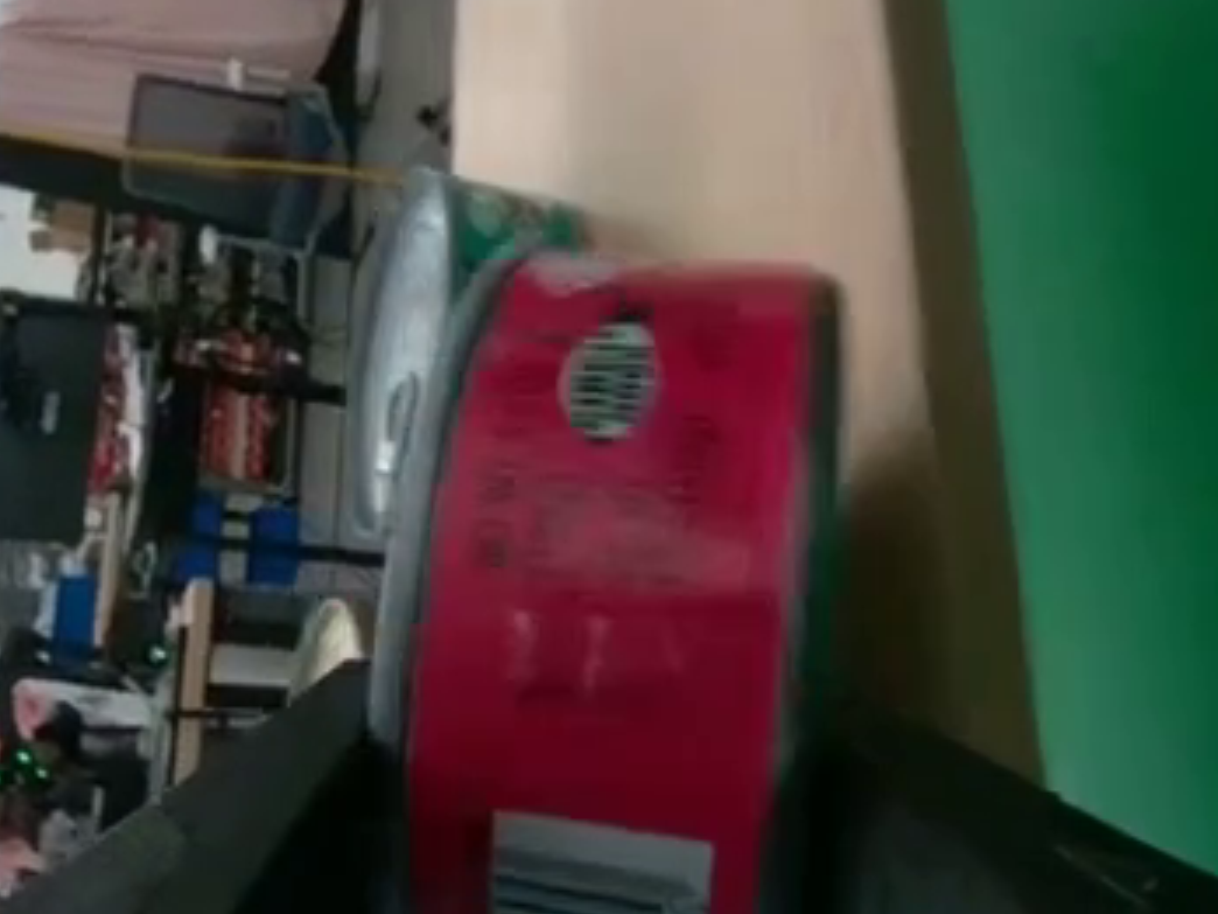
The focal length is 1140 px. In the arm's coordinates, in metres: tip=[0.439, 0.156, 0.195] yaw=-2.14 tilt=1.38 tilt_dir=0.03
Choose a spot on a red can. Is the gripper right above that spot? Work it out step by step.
Red can: at (603, 674)
Spot straight below the gripper: right of the image
Gap right in the image ~ 0.024 m (as if seen from straight overhead; perspective puts the point's pixel left of the landing spot)
Gap up in the image ~ -0.010 m
Image right, in the arm's axes = (cos(yaw), sin(yaw)) = (cos(-2.14), sin(-2.14)) = (-0.539, -0.842)
Image up, in the arm's axes = (-sin(yaw), cos(yaw)) = (0.842, -0.539)
Move = gap right * image right + gap up * image up = 0.024 * (-0.539, -0.842) + (-0.010) * (0.842, -0.539) = (-0.021, -0.015) m
Target = tip + move = (0.439, 0.156) + (-0.021, -0.015) = (0.418, 0.141) m
Length of the move = sqrt((-0.021)**2 + (-0.015)**2) = 0.026 m
Lined up (within 0.02 m)? 0.026 >= 0.02, so no
